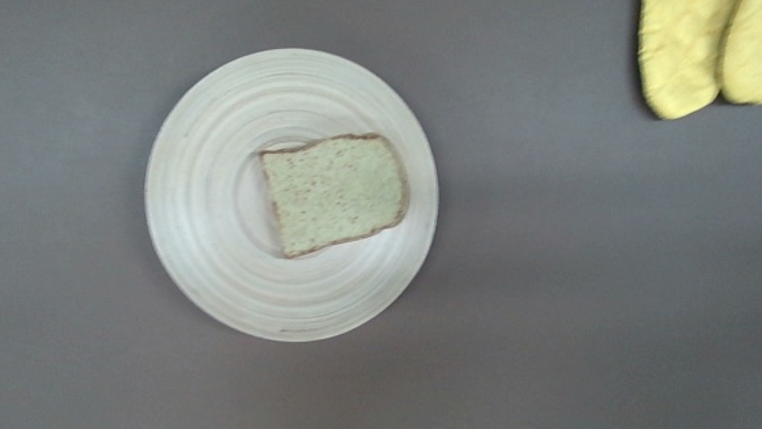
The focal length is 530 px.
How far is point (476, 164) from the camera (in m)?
0.608
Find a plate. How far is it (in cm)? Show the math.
Pixel: (275, 98)
Endpoints: (291, 49), (291, 341)
Size in pixels = 341 - 49 = 292 px
Actual size: about 30.9 cm
Depth = focal length * actual size / size in pixels = 530 * 30.9 / 292 = 56.1 cm
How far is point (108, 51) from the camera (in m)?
0.542
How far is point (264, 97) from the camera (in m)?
0.549
